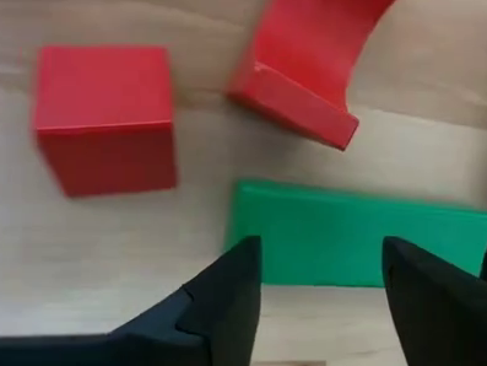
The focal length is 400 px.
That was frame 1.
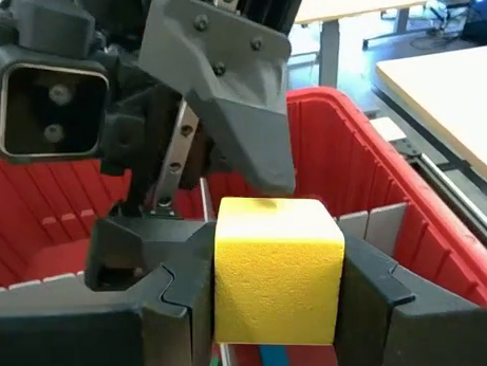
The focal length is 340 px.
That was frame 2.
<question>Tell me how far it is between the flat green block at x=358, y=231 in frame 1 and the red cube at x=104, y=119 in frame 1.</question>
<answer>About 0.085 m</answer>
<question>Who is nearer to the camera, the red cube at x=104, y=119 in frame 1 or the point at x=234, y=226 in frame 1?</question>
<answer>The red cube at x=104, y=119 in frame 1</answer>
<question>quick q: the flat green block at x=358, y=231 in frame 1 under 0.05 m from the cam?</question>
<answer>No</answer>
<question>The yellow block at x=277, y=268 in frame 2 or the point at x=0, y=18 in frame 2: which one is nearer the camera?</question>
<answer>The yellow block at x=277, y=268 in frame 2</answer>
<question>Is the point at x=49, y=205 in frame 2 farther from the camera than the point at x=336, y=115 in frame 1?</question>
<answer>Yes</answer>
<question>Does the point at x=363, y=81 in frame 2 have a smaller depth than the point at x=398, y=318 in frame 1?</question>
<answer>No</answer>
